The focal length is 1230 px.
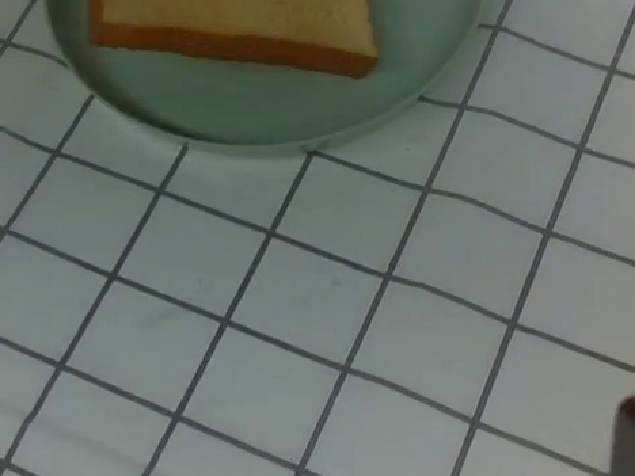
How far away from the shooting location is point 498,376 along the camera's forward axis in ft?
1.449

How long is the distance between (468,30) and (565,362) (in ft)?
0.458

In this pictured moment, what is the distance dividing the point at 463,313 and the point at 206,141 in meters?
0.118

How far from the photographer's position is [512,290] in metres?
0.458

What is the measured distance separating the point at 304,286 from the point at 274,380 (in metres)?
0.039

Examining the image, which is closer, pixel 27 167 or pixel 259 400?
pixel 259 400

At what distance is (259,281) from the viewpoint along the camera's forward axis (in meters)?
0.462

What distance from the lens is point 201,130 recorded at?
0.490 metres

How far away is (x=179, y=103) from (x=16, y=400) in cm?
13.7

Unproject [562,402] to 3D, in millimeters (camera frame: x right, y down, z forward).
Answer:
(84, 56, 437)

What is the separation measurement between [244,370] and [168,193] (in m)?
0.082

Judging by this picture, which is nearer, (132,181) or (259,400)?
(259,400)

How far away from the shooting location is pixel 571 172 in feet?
1.577

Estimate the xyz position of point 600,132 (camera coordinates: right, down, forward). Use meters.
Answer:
(0.109, -0.041, 0.489)

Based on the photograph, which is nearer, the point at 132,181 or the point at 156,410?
the point at 156,410

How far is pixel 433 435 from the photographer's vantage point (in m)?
0.432

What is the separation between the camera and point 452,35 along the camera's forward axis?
502 mm

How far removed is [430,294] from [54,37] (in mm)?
186

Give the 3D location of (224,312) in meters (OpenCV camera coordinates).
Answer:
(-0.035, 0.028, 0.456)

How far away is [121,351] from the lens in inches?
17.68

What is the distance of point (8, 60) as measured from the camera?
516 mm
